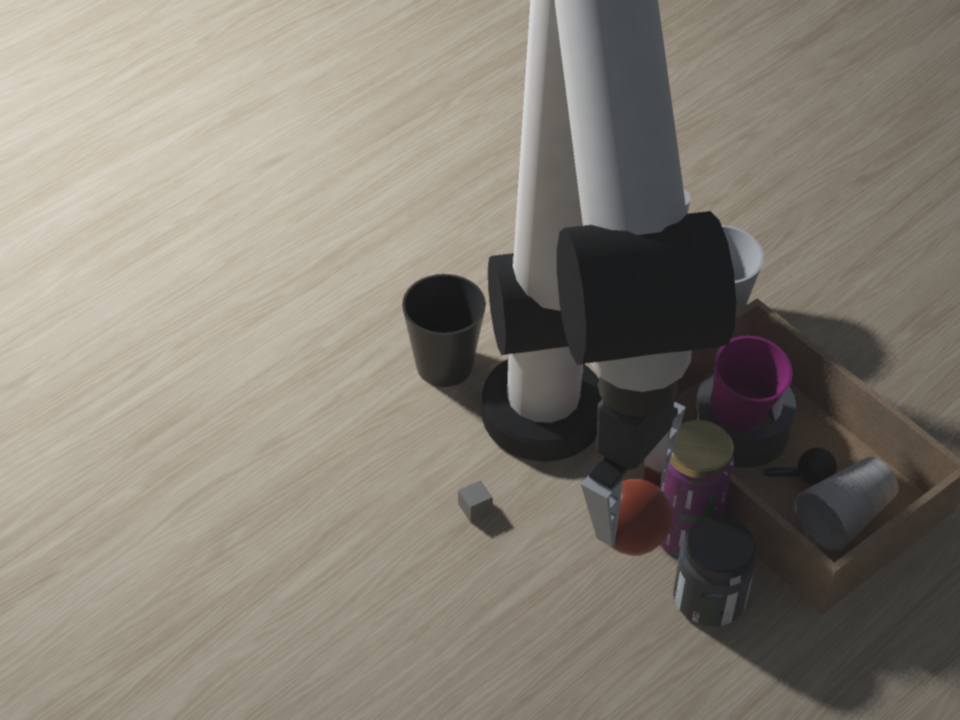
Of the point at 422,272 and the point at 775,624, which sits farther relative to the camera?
the point at 422,272

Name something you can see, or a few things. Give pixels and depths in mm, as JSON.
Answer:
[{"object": "cup", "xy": [444, 314], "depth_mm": 1862}]

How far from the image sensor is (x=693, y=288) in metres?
1.187

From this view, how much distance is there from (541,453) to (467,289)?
19.9 cm

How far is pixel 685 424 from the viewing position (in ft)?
5.360

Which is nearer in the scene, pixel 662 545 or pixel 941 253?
pixel 662 545

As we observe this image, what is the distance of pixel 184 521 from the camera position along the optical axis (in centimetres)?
173.0

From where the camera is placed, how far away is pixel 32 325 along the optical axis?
1.906 metres

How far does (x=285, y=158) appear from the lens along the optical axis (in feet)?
6.875

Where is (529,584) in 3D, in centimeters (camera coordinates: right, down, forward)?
(4.9, 22.4, 168.4)

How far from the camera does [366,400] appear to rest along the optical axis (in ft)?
6.034

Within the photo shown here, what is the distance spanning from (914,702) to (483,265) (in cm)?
70.6

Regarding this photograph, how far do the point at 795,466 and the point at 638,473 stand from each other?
0.547 feet

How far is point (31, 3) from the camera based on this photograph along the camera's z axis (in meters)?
2.295

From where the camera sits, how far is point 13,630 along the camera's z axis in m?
1.642

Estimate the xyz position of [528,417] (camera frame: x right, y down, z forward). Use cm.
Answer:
(5.1, 6.1, 177.8)

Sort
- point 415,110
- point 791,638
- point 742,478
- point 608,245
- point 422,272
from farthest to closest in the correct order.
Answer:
1. point 415,110
2. point 422,272
3. point 742,478
4. point 791,638
5. point 608,245

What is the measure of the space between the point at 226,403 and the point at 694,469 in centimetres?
53.7
